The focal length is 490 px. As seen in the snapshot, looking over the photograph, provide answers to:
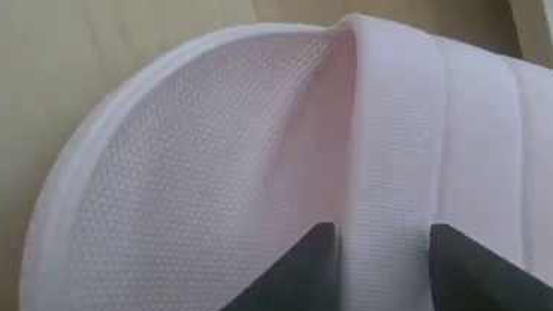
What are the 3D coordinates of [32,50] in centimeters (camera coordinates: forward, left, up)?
(12.0, 5.5, 2.4)

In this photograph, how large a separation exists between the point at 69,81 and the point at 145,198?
41 millimetres

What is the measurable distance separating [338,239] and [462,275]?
27 mm

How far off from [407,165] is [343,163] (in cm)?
1.4

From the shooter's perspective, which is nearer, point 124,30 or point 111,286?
point 111,286

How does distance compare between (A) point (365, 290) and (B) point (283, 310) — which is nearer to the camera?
(B) point (283, 310)

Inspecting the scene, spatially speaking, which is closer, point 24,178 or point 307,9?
point 24,178

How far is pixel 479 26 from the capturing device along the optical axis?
0.733 feet

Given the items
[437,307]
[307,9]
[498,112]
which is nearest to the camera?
[437,307]

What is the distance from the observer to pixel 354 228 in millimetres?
96

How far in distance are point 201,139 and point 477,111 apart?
0.064 m

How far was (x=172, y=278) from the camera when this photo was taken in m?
0.100

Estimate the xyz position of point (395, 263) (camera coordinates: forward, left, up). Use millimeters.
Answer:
(98, -25, -22)

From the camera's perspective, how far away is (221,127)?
11.1 centimetres

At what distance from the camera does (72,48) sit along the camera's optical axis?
0.125 meters

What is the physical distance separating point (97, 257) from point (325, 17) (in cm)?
11.2

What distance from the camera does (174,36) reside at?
0.456 ft

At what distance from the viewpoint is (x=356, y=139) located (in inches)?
3.96

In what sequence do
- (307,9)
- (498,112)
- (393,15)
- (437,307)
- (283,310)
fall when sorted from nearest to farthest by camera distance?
(283,310) < (437,307) < (498,112) < (307,9) < (393,15)

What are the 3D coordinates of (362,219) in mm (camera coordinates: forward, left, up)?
(97, -18, -13)

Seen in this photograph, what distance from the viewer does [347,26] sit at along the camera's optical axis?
0.114 meters

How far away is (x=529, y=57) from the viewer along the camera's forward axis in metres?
0.177
